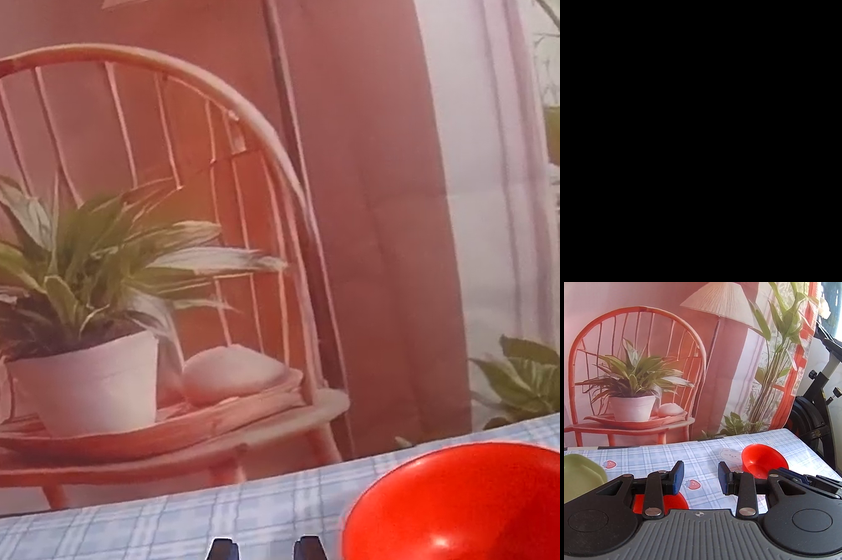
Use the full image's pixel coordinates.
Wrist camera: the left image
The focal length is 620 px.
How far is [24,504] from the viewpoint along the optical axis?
22.54 inches

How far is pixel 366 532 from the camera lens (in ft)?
0.827

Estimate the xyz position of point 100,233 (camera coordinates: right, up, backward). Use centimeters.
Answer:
(-14.3, 4.0, -49.1)

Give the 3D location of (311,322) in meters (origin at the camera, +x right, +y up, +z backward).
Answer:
(0.026, -0.035, -0.528)

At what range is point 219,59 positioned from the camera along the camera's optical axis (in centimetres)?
45.5

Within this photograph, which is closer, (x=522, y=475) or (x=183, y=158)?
(x=522, y=475)

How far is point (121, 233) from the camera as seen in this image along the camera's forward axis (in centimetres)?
49.2

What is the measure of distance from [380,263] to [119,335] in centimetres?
22.5

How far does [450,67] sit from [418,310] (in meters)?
0.205

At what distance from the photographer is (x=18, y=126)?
18.21 inches

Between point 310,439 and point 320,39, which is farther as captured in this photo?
point 310,439

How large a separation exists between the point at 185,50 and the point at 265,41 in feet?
0.194

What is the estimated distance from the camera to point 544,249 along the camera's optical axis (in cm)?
50.4

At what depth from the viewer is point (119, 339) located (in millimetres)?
516

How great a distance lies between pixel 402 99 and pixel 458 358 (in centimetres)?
23.0

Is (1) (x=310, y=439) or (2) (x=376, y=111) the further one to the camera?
(1) (x=310, y=439)

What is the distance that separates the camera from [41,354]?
20.42 inches
